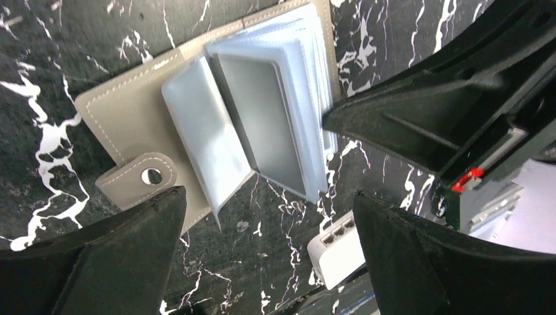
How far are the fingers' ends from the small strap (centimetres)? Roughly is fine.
8cm, roughly.
